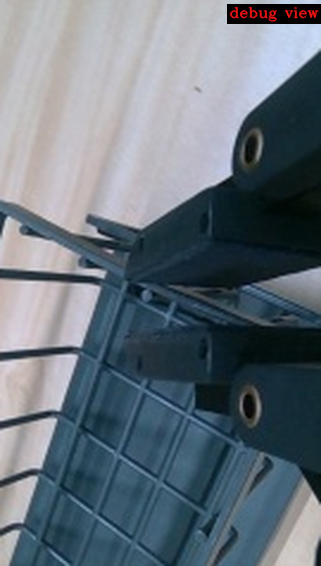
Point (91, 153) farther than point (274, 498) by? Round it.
About 0.05 m
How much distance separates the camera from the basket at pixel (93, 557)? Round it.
About 0.21 m
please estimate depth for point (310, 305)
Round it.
About 0.19 m
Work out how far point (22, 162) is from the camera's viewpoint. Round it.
About 0.27 m
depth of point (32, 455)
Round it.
About 0.26 m
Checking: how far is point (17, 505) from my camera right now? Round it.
About 0.26 m
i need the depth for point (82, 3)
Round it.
About 0.25 m
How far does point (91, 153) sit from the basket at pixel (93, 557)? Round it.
About 0.18 m
